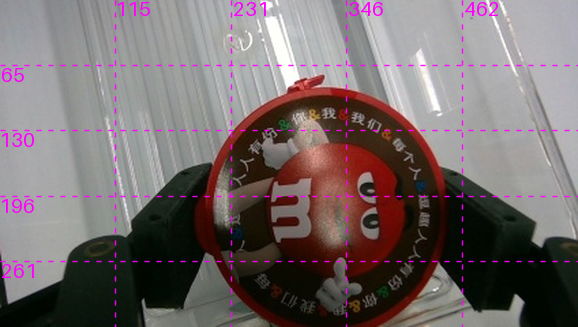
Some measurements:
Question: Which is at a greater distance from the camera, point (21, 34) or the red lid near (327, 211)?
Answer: Point (21, 34) is further.

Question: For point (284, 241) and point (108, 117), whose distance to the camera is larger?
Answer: It's point (108, 117).

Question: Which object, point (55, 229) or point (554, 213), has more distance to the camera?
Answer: I'd go with point (554, 213).

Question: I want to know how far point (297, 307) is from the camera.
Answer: The depth is 6.6 centimeters.

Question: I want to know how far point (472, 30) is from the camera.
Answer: Depth: 17.6 centimeters.

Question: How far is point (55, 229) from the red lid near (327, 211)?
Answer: About 14.5 centimeters apart.

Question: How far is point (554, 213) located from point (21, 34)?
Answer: Close to 30.3 centimeters.

